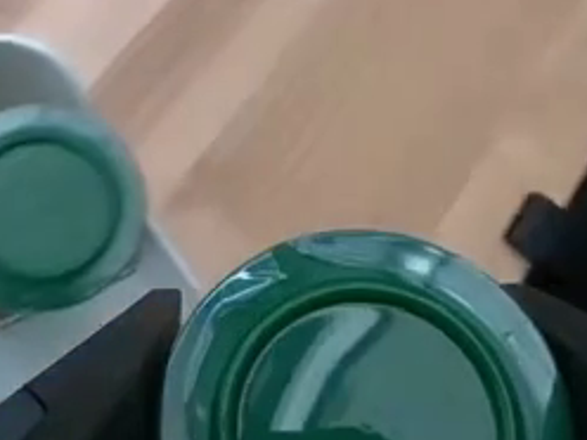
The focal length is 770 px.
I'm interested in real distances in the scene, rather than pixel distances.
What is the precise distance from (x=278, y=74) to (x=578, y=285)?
0.521 feet

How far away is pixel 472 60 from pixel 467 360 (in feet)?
0.912

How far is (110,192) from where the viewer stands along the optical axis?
16.1 centimetres

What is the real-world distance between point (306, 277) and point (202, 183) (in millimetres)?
209

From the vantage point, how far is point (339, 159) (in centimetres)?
31.0

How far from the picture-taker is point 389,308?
0.083m

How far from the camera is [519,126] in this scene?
344 mm

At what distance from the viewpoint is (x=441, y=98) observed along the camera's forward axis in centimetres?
33.1

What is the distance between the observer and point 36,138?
158 mm

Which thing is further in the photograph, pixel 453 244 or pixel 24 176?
pixel 453 244

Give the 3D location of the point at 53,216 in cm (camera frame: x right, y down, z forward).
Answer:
(-5.0, -0.1, 15.7)

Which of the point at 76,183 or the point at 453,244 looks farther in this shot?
the point at 453,244

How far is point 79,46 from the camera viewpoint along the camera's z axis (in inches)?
10.93

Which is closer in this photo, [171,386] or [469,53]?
[171,386]

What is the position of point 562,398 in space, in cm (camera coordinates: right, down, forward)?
(2.8, 1.8, 8.1)

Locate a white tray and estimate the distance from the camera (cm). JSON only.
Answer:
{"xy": [8, 79], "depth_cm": 20.2}

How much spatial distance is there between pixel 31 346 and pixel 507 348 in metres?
0.215

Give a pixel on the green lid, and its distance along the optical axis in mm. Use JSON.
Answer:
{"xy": [360, 348], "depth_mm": 82}

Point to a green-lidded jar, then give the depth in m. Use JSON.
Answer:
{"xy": [360, 422], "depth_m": 0.080}

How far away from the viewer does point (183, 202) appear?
285 mm
